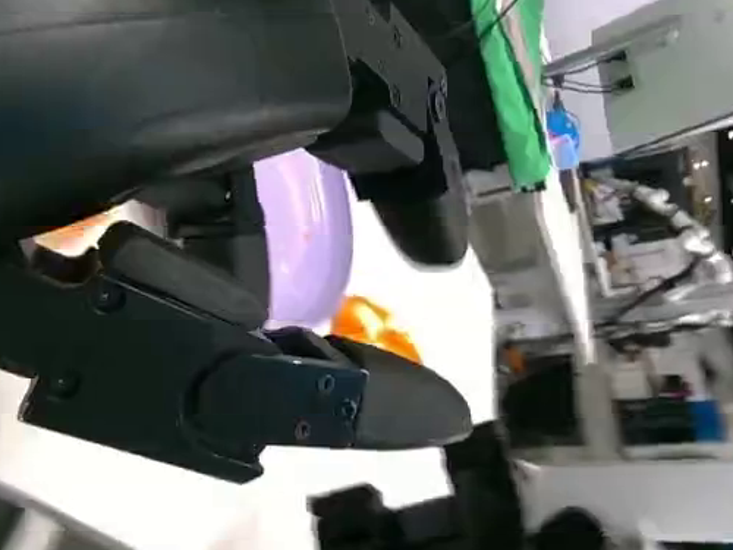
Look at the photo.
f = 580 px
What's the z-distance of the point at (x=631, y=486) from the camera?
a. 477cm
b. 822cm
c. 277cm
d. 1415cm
c
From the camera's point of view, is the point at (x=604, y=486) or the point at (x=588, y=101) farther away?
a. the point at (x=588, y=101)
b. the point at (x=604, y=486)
b
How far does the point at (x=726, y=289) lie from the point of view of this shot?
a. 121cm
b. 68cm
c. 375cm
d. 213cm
d
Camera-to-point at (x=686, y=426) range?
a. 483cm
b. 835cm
a
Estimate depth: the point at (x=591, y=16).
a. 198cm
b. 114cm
a
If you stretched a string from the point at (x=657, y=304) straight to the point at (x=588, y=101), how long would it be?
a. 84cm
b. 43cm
a
